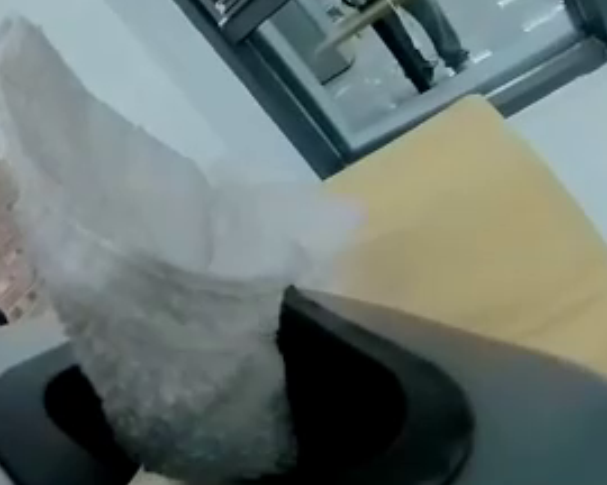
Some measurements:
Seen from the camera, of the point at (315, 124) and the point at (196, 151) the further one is the point at (315, 124).
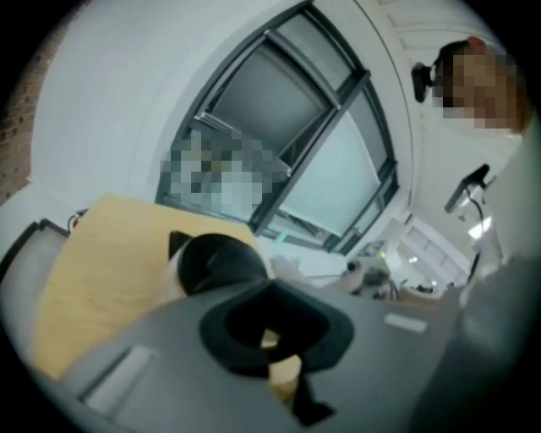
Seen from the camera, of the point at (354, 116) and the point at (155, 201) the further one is the point at (354, 116).
